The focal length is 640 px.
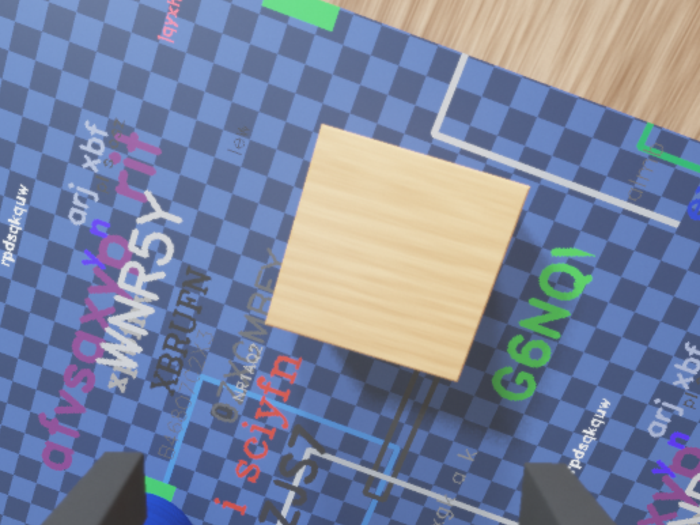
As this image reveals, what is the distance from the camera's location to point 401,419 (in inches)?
8.80

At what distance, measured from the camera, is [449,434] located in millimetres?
224

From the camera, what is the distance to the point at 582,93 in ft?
0.675

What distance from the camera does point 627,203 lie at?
8.27 inches

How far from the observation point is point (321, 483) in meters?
0.228

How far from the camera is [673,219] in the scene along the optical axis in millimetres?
211

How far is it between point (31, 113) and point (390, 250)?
13.2 cm

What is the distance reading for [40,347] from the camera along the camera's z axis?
0.220 metres

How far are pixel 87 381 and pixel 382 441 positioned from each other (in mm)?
108

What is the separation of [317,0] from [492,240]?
3.78 inches

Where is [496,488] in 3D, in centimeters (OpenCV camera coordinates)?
(5.3, 8.1, 22.8)

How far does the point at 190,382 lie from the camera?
0.728 ft

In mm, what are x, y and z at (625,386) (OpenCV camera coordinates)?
(93, 43, 221)

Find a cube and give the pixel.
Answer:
[394, 253]

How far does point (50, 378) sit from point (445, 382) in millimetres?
141
